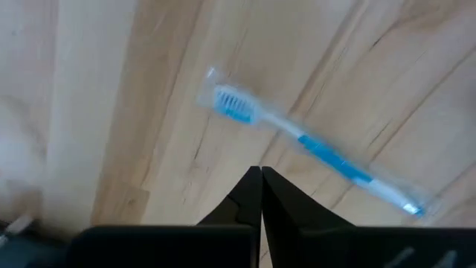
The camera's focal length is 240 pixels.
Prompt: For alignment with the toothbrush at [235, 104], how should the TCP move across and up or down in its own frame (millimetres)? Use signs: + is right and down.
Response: (-12, -20)

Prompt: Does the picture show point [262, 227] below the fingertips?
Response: yes

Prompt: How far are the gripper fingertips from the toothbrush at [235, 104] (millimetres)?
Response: 57

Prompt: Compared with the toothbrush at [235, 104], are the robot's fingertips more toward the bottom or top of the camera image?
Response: bottom

